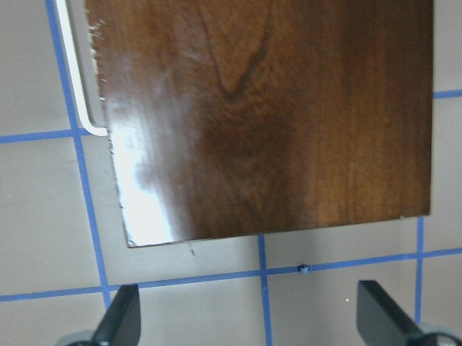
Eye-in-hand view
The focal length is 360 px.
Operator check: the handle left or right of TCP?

left

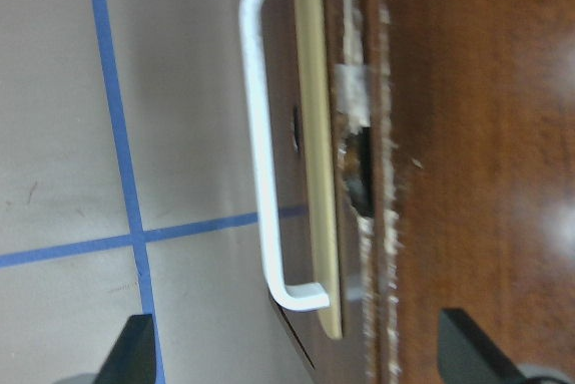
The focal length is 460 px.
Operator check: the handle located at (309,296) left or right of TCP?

right

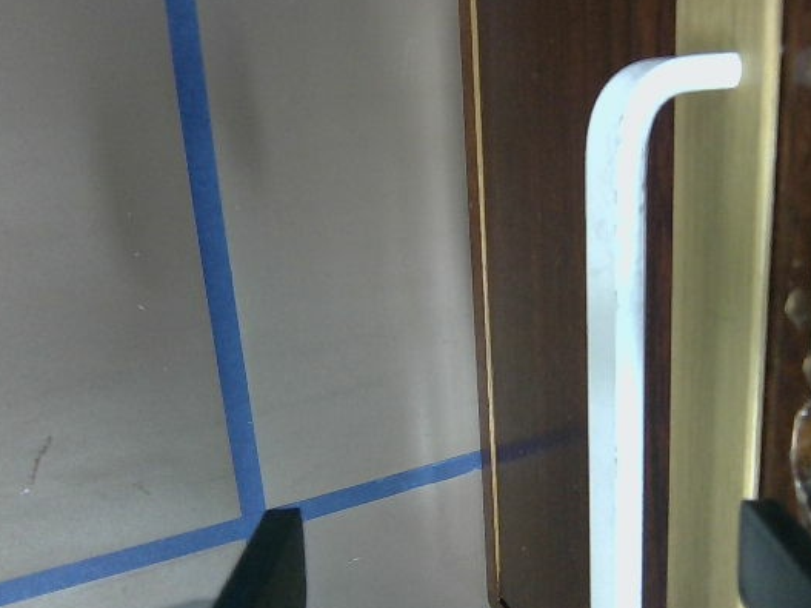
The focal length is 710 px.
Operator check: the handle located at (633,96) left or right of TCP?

right

